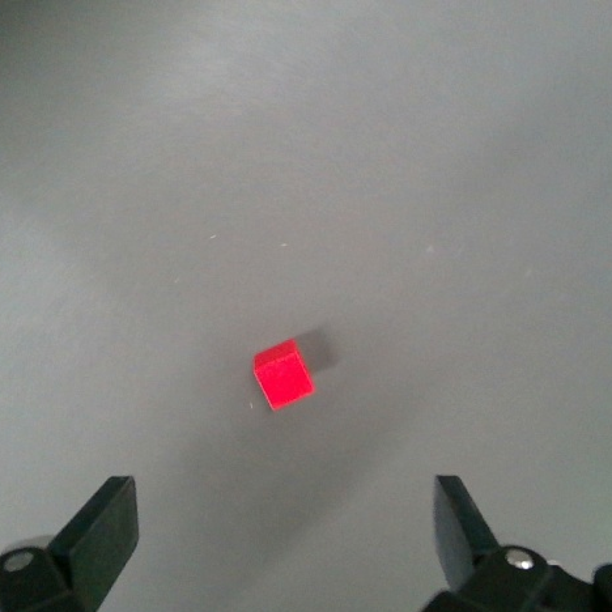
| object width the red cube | 3.8cm. |
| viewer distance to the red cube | 38.1cm. |
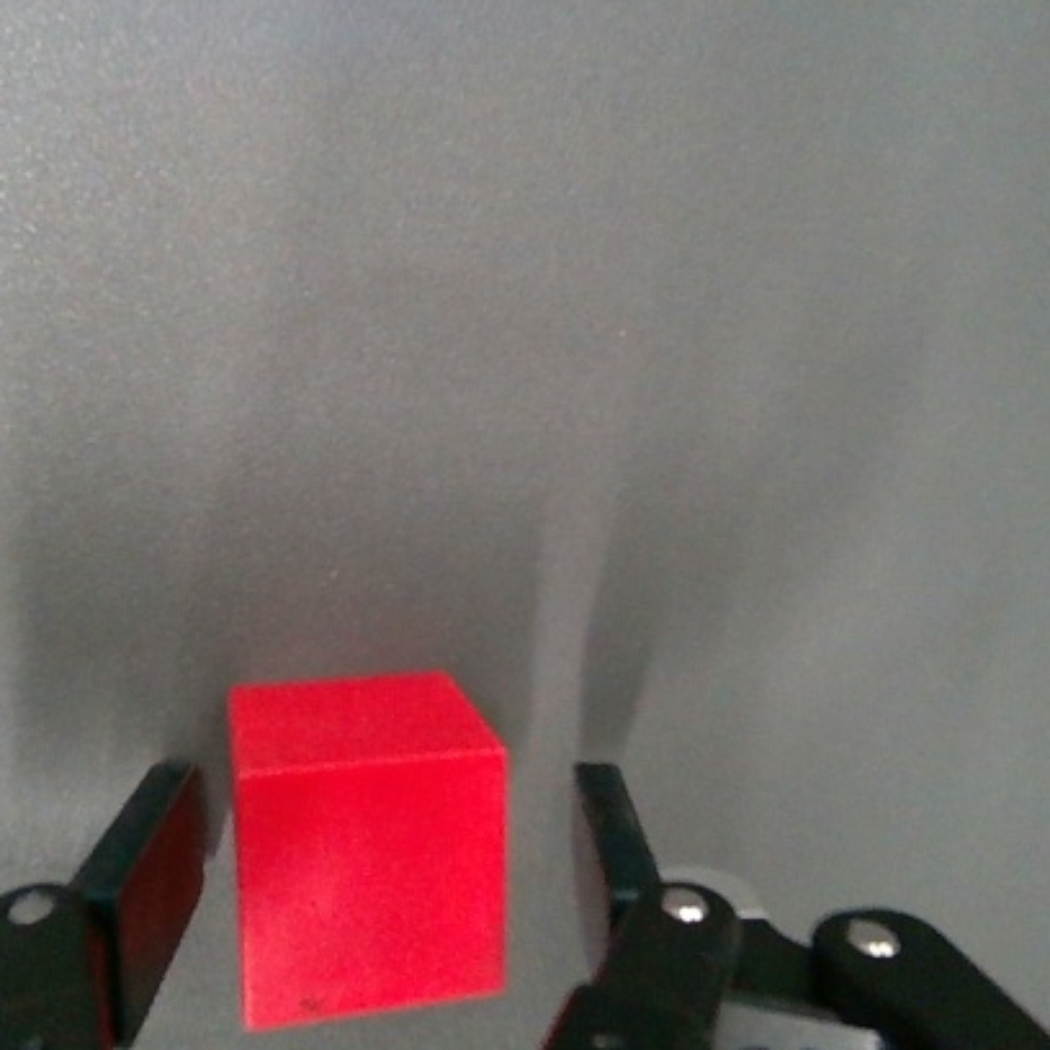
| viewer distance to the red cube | 12.5cm. |
